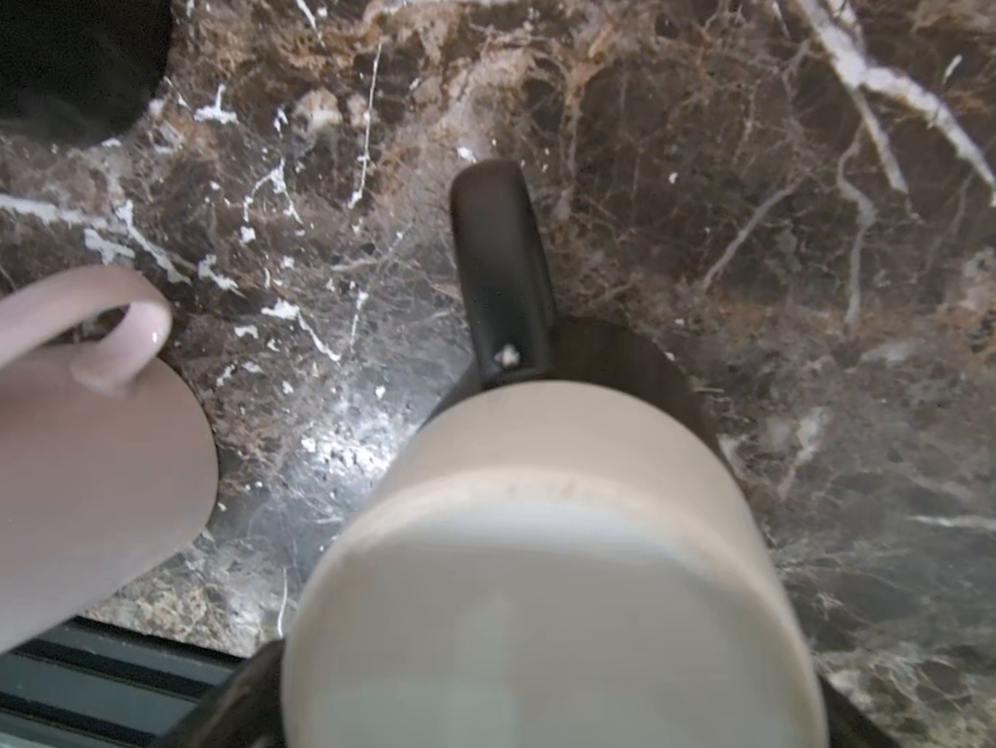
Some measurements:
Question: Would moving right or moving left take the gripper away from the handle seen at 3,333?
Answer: right

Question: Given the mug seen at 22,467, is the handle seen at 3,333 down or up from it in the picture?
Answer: up

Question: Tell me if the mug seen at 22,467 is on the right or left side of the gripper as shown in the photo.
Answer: left

